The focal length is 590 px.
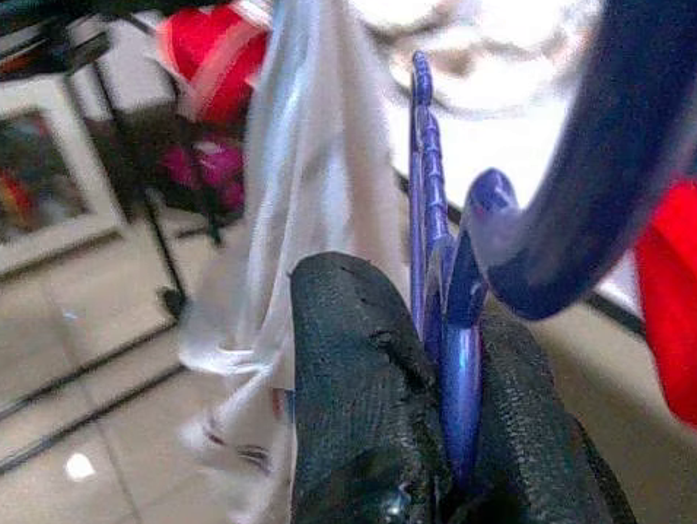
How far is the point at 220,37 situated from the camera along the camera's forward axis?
0.610 meters

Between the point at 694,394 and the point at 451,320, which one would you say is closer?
the point at 451,320

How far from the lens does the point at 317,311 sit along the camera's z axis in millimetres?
75

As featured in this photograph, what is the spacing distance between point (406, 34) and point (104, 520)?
886mm

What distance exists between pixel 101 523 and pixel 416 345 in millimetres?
1075

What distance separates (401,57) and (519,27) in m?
0.102

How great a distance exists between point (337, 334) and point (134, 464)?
3.638 feet

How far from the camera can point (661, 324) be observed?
24.8 centimetres

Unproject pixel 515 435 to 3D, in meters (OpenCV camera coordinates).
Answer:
(0.017, 0.018, 0.060)

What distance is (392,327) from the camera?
69 mm

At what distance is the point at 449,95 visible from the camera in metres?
0.474

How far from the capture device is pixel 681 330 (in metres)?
0.236

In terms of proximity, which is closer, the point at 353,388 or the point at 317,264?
the point at 353,388

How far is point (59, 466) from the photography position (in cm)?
106.4

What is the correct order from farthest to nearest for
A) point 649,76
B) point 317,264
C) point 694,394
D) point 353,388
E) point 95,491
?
point 95,491
point 694,394
point 317,264
point 353,388
point 649,76

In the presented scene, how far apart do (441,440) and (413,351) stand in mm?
11

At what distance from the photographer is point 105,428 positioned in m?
1.115

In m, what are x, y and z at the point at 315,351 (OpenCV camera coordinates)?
(-0.004, 0.010, 0.069)

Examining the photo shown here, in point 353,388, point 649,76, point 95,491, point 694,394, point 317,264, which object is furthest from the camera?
point 95,491

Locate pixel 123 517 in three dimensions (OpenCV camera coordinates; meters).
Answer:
(-0.365, 0.416, 0.977)

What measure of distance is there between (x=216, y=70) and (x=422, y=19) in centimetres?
21.2

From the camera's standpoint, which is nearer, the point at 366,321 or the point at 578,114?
the point at 578,114

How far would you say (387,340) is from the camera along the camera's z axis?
6.7 cm
